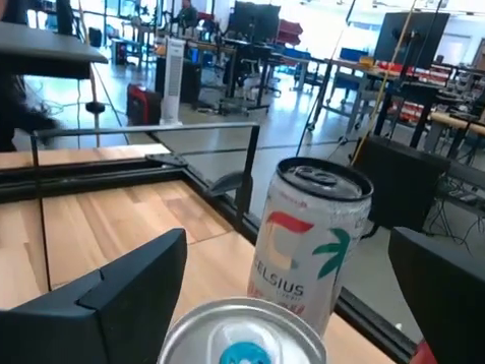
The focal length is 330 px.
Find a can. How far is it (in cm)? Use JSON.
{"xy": [318, 202], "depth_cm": 16.5}
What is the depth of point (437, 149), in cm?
258.7
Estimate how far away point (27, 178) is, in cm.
48.2
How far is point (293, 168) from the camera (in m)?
0.199
